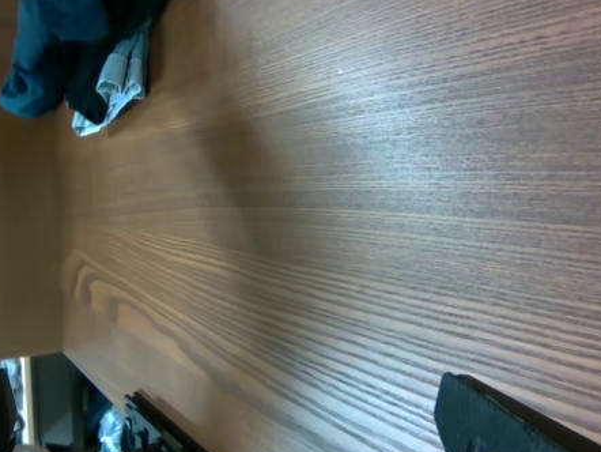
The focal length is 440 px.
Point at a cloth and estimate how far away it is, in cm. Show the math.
Location: (120, 89)
Edges: (101, 70), (145, 95)
Size in pixels = √((145 - 101)² + (95 - 70)²) = 51 px
Physical size ≈ 5.8 cm
Distance = focal length · physical size / size in pixels = 440 · 5.8 / 51 = 50.0 cm
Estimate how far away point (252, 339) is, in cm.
40.6
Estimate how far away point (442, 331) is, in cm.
25.7
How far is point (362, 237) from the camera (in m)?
0.300
